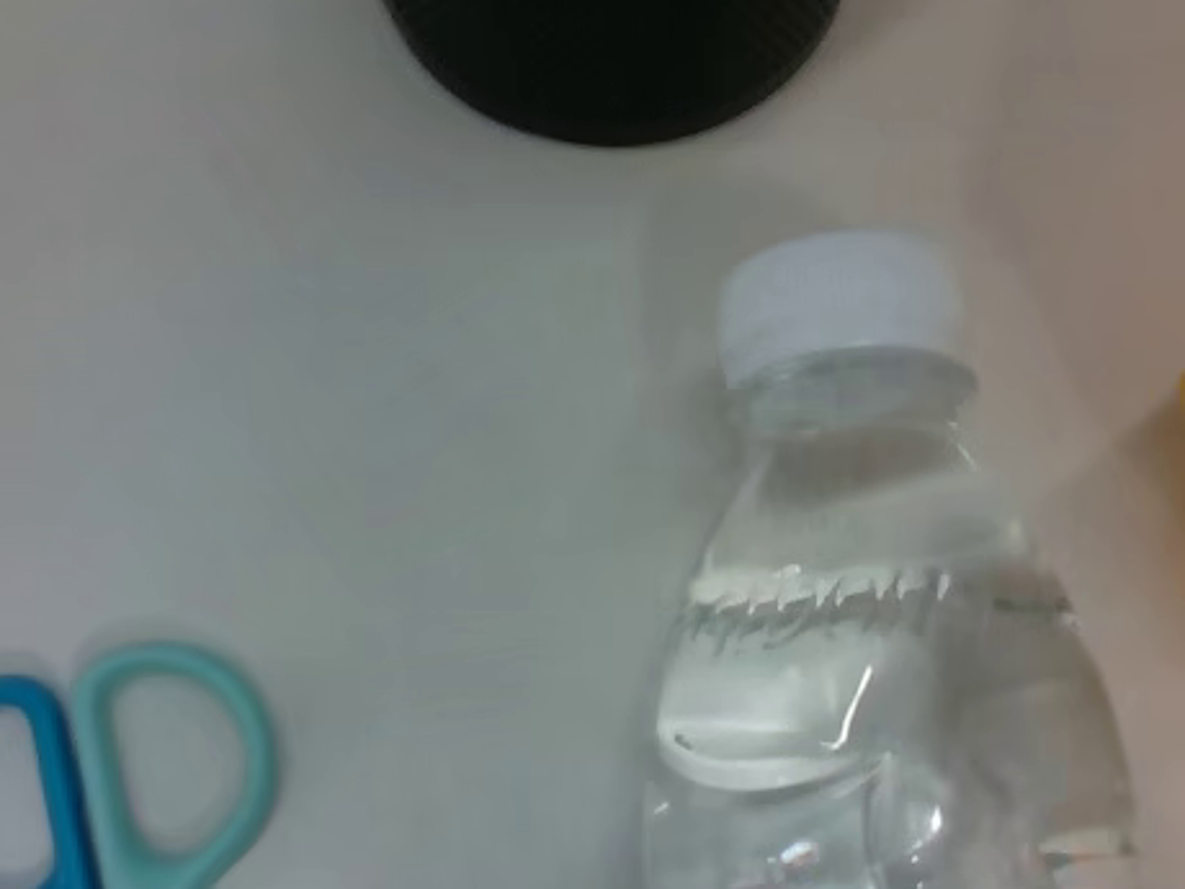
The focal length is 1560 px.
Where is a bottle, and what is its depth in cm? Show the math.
Pixel: (601, 39)
Endpoints: (408, 41), (820, 41)
Size in pixels = 820 − 408 = 412 px
Physical size ≈ 6.3 cm
Distance from the camera = focal length × physical size ÷ size in pixels = 1560 × 6.3 ÷ 412 = 23.9 cm
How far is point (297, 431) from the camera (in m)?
0.231
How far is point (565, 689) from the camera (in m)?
0.223
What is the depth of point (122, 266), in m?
0.237
